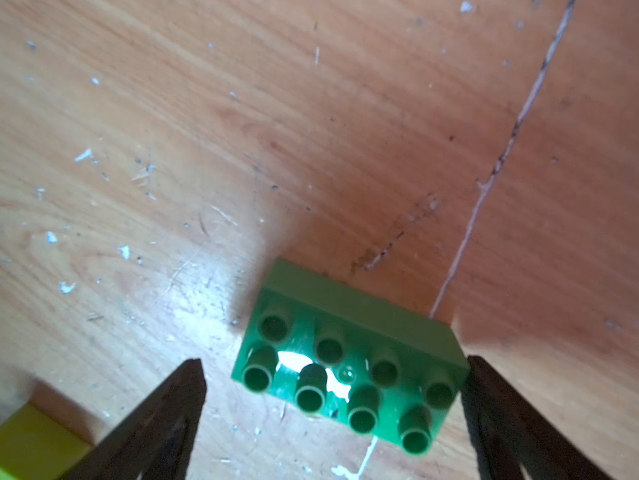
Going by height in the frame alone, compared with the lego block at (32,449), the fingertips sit higher.
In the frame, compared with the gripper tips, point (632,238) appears higher.
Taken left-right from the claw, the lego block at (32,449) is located 116 mm left.
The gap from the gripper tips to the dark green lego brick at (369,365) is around 16 mm.
